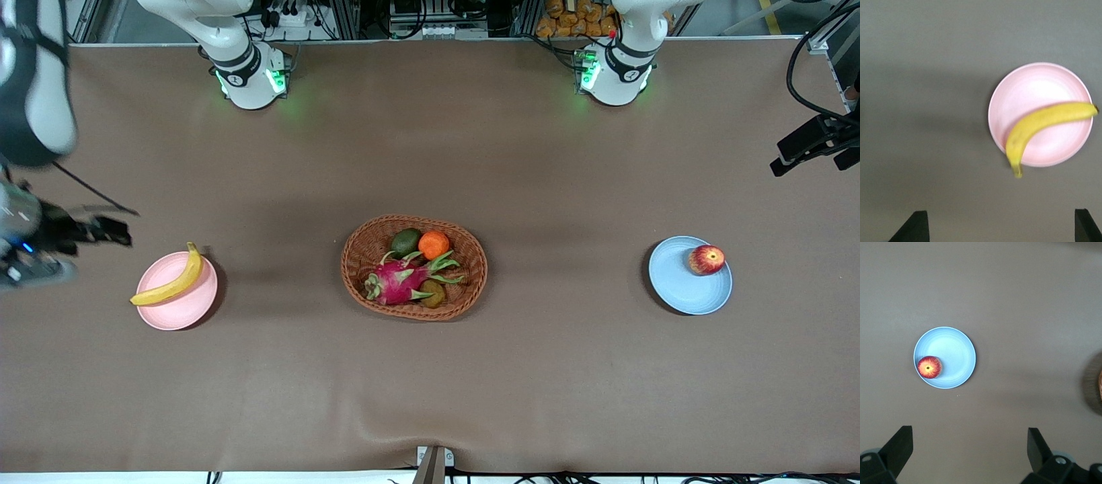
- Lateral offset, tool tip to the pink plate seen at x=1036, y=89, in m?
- right by 0.047 metres
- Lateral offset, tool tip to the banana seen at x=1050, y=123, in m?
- right by 0.070 metres
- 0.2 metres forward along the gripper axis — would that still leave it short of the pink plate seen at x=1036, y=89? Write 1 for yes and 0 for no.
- 1
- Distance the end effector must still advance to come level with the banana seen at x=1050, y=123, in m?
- approximately 0.282 metres
